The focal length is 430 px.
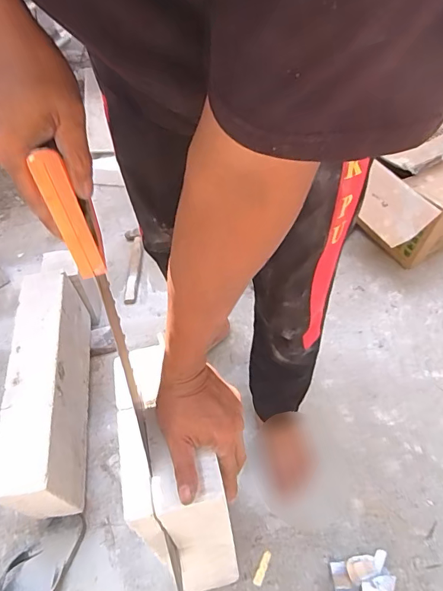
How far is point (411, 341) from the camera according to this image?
3.613 ft

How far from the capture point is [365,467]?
901 millimetres

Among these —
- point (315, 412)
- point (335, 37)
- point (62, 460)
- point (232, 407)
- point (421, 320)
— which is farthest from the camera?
point (421, 320)

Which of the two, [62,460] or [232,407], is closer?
[232,407]

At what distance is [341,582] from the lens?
0.752 metres

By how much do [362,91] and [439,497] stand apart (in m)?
0.888

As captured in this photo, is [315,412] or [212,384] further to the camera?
[315,412]

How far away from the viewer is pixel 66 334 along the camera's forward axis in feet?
3.028

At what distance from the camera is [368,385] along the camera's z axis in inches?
40.44

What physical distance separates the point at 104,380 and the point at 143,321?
20.0 centimetres

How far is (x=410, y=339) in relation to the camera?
3.621 ft

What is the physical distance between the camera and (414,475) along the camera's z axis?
881 millimetres

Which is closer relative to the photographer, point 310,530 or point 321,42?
point 321,42

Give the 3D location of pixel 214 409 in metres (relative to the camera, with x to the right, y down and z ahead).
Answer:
(-0.008, 0.120, 0.457)

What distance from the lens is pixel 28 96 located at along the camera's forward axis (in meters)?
0.289

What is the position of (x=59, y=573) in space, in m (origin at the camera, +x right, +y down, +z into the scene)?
(-0.303, 0.517, 0.791)

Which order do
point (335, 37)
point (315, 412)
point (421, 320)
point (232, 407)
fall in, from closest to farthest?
point (335, 37), point (232, 407), point (315, 412), point (421, 320)

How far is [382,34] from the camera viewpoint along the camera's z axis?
0.590 feet

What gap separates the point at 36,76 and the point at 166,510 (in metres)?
0.387

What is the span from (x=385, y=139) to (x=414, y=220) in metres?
0.916

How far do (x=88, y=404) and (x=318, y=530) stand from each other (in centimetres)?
56.4

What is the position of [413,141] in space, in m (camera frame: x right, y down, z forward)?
(0.102, -0.082, 0.236)

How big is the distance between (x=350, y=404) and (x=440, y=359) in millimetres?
258
